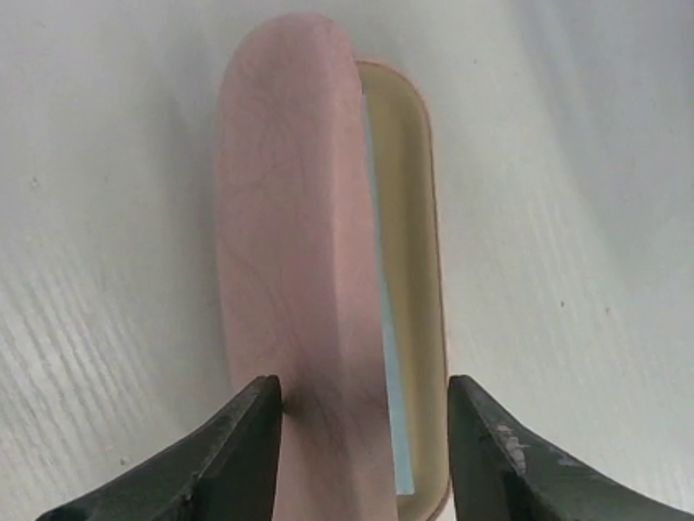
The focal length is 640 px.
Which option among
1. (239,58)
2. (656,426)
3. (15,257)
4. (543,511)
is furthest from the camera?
(656,426)

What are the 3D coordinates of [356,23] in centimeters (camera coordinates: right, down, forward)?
(0.3, -7.8, 21.7)

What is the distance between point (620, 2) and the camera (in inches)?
9.49

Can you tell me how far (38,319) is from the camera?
197mm

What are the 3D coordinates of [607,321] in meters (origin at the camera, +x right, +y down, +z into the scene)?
(0.102, 0.024, 0.247)

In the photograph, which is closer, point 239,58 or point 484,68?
point 239,58

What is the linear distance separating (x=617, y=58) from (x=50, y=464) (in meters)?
0.244

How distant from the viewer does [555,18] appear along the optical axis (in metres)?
0.235

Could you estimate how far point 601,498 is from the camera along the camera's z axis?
7.4cm

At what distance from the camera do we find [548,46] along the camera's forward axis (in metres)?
0.235

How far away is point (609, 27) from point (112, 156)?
0.182 m

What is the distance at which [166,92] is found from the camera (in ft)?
0.669

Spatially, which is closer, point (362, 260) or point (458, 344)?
point (362, 260)

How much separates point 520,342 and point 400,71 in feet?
0.351

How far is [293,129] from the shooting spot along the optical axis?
14.4 cm

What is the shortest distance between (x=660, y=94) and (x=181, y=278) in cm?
19.2

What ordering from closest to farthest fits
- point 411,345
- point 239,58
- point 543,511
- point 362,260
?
point 543,511, point 362,260, point 239,58, point 411,345

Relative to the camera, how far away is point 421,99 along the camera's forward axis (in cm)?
22.2

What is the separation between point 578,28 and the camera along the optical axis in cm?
23.7

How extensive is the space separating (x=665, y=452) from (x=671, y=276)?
0.074 m

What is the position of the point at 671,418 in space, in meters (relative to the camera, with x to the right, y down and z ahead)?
(0.135, 0.066, 0.257)

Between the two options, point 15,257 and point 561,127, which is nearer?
point 15,257

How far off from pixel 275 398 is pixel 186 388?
0.283 ft
